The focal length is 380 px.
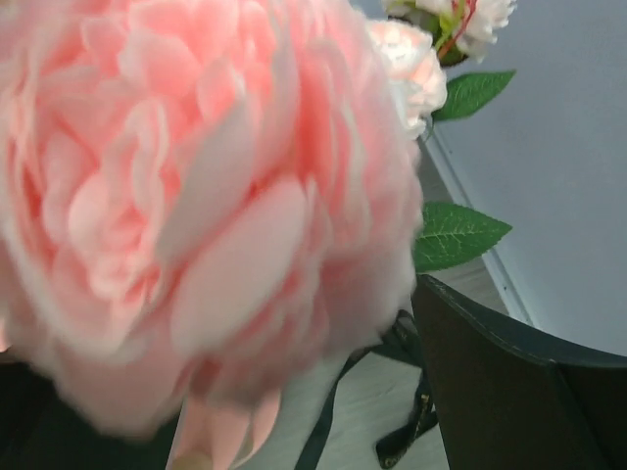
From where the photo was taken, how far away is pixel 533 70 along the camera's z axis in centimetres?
42.1

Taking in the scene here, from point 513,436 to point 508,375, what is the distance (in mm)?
12

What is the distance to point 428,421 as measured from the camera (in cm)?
47.5

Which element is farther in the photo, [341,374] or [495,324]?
[341,374]

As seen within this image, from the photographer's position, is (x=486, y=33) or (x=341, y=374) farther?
(x=341, y=374)

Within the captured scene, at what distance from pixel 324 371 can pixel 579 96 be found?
1.411 feet

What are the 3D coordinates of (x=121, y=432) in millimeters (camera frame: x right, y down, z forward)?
(-43, 44, 84)

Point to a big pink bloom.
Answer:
(196, 196)

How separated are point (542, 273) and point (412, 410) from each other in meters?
0.249

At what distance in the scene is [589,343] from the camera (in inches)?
17.86

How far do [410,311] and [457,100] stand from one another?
0.373m

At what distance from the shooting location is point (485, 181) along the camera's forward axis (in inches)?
22.72

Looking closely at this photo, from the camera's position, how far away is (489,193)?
57.4 cm

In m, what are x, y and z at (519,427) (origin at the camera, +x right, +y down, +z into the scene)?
(0.039, 0.037, 0.073)

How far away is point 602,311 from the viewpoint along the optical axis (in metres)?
0.419

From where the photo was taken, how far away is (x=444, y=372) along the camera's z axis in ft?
0.371

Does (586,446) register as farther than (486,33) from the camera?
No

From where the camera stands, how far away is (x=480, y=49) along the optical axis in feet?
0.711
